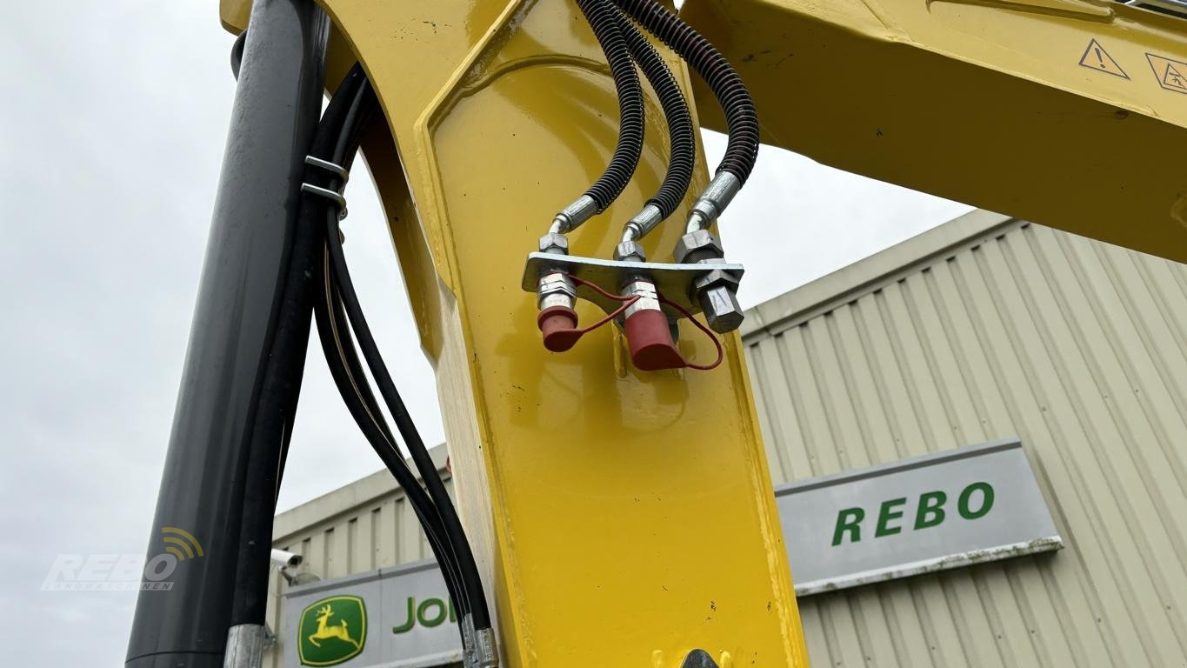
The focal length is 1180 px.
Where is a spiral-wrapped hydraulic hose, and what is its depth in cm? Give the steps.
Location: (670, 116)
Edges: (616, 9), (683, 198)
Size in the image = √((683 − 616)² + (198 − 9)²) = 201 px
True size ≈ 24.3 cm
Distance = focal length × true size / size in the image = 1180 × 24.3 / 201 = 142.7 cm
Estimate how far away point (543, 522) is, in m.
1.207
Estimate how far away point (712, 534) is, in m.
1.250
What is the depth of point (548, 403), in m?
1.267
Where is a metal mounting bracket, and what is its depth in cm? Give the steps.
Location: (623, 274)
Edges: (523, 272), (740, 277)
Size in the image = √((740 − 523)² + (277 − 272)²) = 217 px
True size ≈ 22.9 cm
Distance = focal length × true size / size in the image = 1180 × 22.9 / 217 = 124.5 cm
